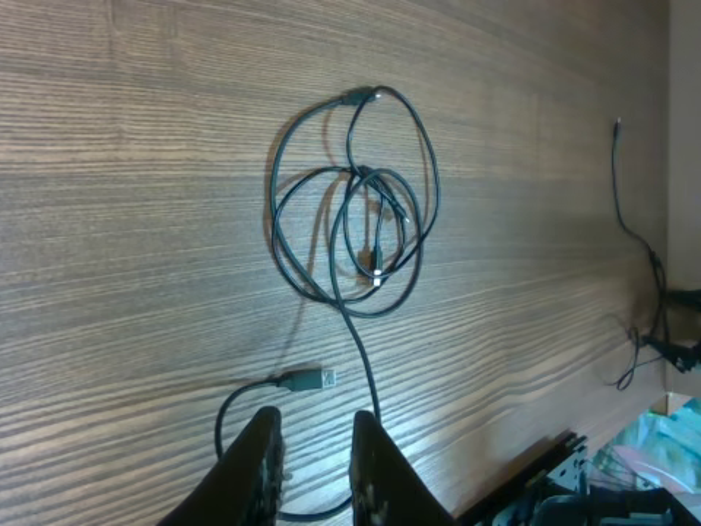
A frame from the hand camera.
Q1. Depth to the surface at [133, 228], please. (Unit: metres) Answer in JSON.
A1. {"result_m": 0.268}

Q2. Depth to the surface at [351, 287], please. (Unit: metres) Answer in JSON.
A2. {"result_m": 0.381}

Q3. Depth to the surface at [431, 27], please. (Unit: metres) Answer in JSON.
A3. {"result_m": 0.435}

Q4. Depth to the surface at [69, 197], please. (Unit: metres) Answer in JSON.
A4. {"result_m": 0.244}

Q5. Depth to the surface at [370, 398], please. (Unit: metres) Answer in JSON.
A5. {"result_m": 0.402}

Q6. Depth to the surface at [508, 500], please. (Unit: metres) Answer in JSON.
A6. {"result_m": 0.526}

